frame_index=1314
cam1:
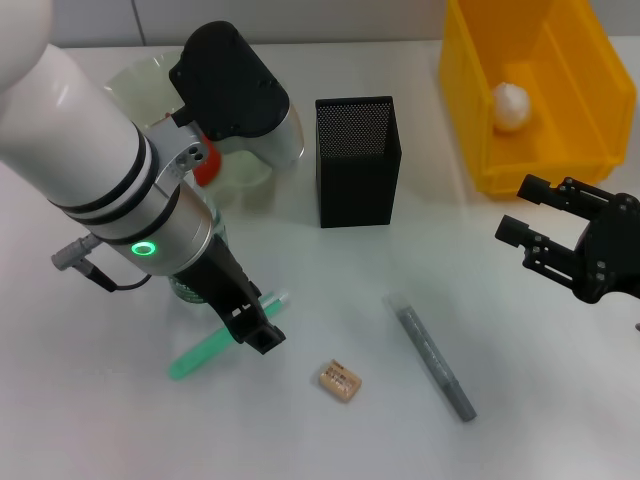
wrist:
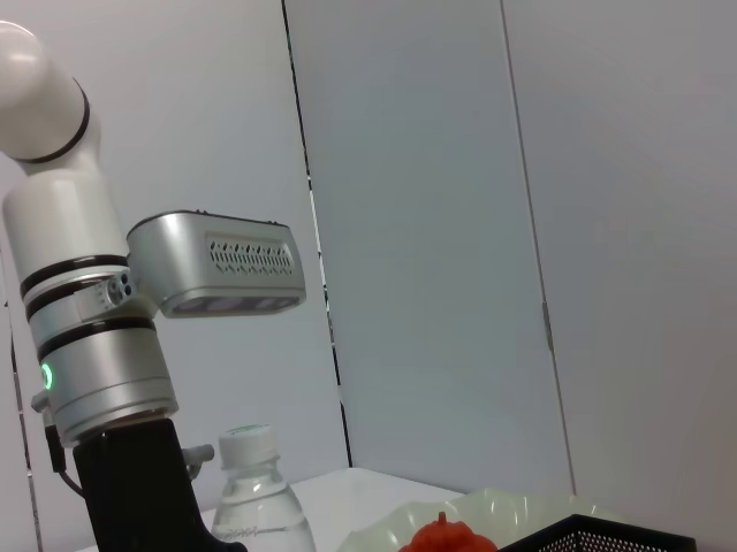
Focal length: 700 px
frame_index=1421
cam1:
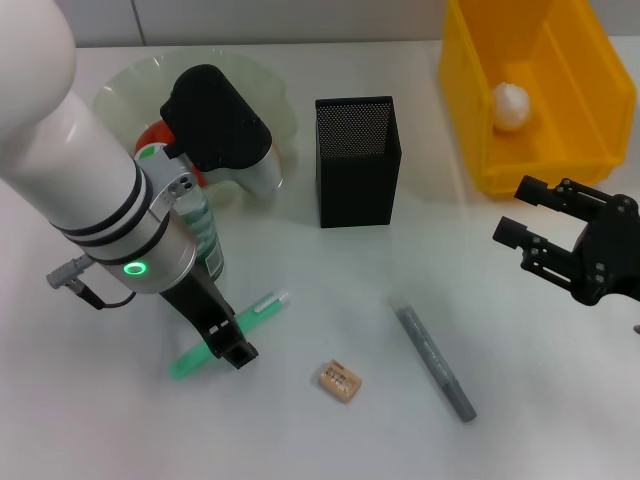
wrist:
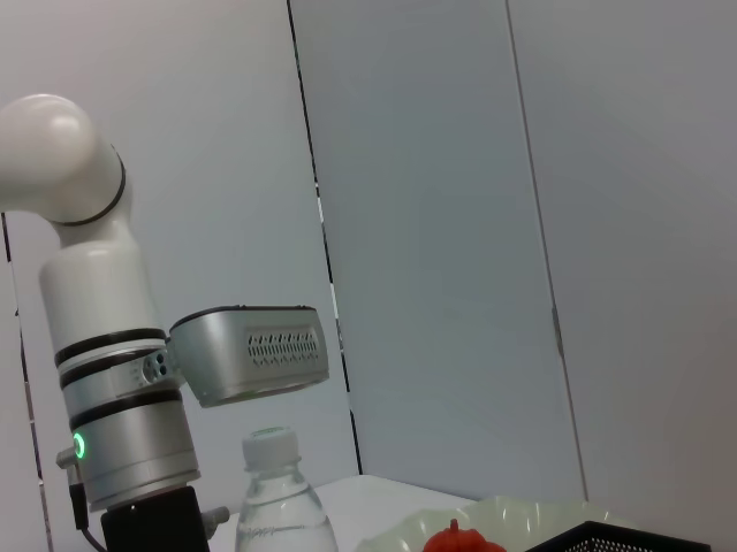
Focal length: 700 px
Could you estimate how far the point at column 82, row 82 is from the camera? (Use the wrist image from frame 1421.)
Roughly 86.5 centimeters
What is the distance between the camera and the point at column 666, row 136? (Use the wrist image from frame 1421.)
Roughly 55.0 centimeters
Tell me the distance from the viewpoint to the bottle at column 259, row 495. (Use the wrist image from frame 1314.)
Roughly 36.2 centimeters
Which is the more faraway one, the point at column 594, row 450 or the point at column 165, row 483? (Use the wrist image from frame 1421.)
The point at column 594, row 450
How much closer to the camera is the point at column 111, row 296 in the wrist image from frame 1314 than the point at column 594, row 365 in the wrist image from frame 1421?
31.5 centimeters
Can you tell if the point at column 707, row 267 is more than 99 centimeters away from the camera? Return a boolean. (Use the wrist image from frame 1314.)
False
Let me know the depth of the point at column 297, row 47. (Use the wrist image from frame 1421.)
Roughly 100.7 centimeters
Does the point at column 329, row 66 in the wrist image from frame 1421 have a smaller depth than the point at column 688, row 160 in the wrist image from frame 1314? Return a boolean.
False
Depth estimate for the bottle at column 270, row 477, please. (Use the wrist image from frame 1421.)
Roughly 35.9 centimeters
